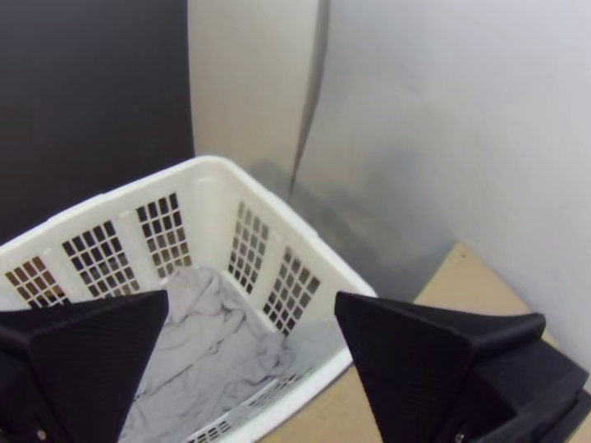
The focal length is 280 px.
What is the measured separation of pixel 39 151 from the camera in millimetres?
585

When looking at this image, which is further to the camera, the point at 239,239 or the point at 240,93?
the point at 240,93

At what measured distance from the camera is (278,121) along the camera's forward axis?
67.8 centimetres

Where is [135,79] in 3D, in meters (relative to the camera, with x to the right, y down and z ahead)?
(-0.499, -0.472, 0.725)

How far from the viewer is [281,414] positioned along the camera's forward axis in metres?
0.227

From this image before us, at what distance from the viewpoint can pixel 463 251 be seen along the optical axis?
0.434m

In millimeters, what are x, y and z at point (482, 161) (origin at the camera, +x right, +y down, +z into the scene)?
(300, -94, 371)

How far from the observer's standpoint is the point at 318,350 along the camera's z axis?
0.420 metres

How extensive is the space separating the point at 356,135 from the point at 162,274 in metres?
0.494

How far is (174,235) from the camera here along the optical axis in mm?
523

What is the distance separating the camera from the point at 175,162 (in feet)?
3.482

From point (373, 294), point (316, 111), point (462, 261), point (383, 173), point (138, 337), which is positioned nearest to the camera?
point (138, 337)

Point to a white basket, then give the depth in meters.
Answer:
[208,193], 0.508 meters

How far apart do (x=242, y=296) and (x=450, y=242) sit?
425 millimetres

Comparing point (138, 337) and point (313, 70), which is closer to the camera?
point (138, 337)

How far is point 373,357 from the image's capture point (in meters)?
0.081

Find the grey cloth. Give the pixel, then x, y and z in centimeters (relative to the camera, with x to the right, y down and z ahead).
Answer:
(205, 353), at (-15.9, 24.7, 46.5)

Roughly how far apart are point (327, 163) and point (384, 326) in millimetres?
565

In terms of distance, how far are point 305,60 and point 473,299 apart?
54.2 cm
